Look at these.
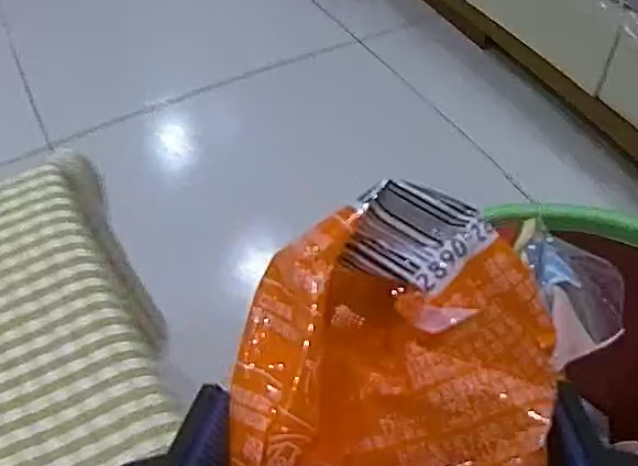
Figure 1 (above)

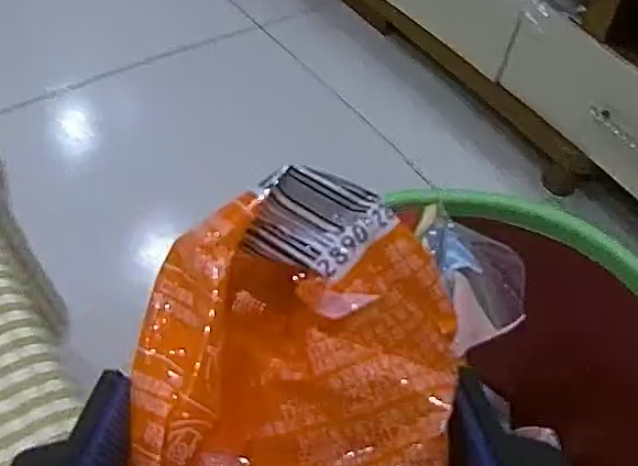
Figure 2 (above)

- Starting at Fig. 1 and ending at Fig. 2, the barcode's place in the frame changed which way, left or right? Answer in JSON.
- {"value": "left"}
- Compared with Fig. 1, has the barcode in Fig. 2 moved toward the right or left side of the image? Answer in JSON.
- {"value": "left"}
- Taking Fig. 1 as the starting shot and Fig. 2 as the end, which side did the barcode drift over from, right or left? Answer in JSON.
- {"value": "right"}
